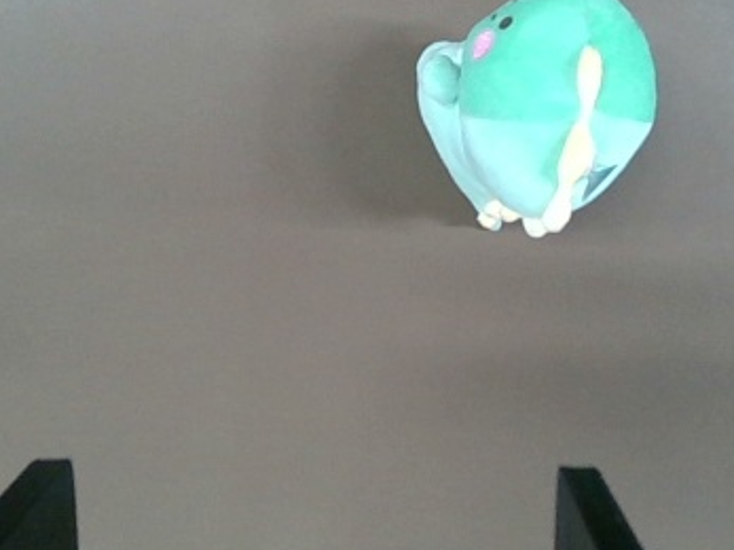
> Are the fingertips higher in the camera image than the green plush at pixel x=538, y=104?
no
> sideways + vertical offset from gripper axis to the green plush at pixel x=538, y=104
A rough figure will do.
right: 9 centimetres / up: 7 centimetres
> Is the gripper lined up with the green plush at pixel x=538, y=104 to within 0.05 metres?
no
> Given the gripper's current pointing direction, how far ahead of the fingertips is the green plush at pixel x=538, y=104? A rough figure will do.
approximately 25 centimetres
